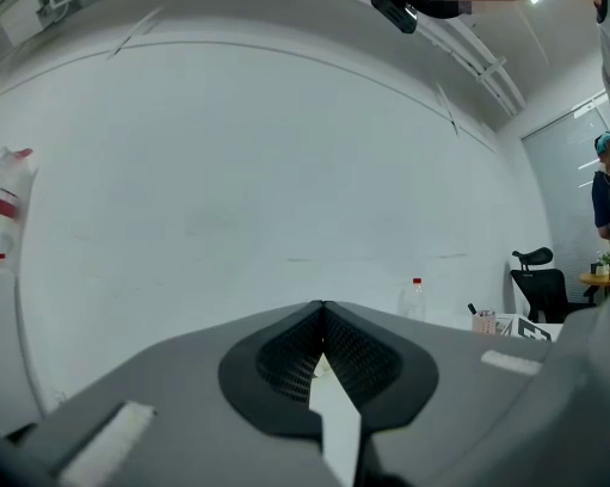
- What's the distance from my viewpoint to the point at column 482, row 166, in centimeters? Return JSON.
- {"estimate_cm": 101.1}
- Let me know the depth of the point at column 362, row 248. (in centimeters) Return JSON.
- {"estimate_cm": 63.7}
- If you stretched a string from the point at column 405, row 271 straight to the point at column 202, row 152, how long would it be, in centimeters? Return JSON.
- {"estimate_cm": 88.1}
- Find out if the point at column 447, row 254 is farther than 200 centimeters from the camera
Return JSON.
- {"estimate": false}
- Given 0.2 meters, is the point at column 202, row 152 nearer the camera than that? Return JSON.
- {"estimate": false}
